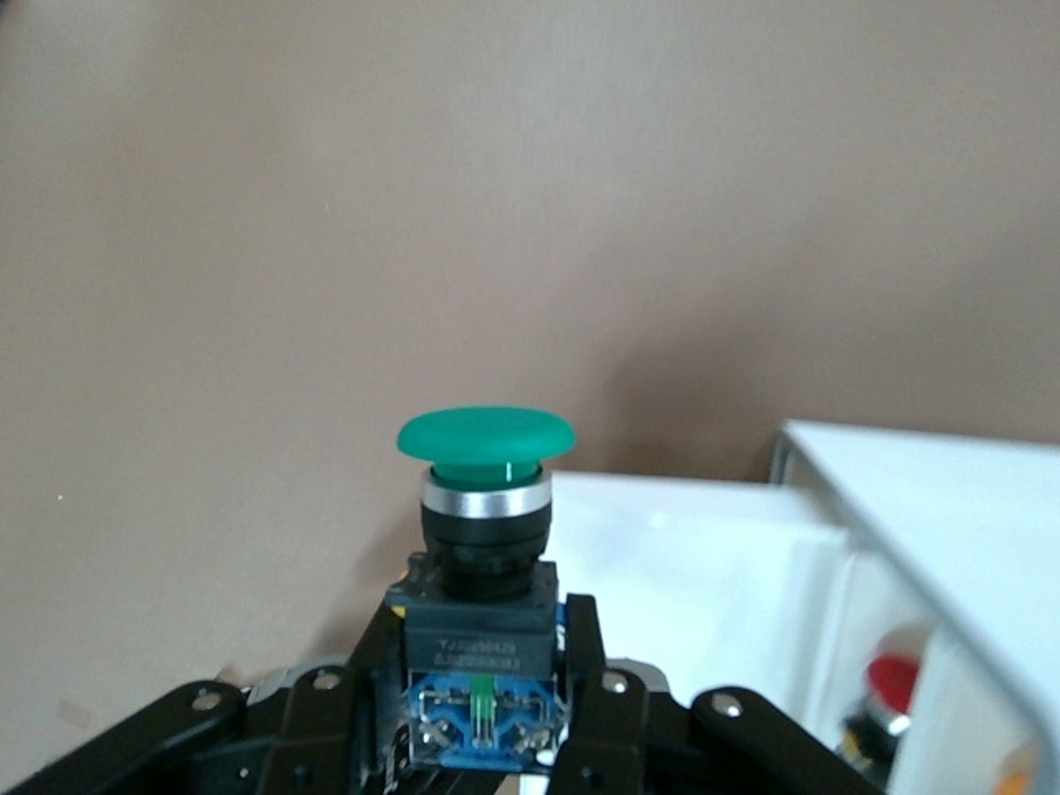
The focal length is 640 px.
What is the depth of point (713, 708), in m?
0.11
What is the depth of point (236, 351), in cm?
46.0
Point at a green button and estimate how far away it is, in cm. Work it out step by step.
Location: (487, 448)
Opposite edges: (399, 448), (570, 448)
Size in pixels = 570 - 399 = 171 px
True size ≈ 3.9 cm
Distance = focal length × true size / size in pixels = 640 × 3.9 / 171 = 14.6 cm
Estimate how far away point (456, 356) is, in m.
0.45
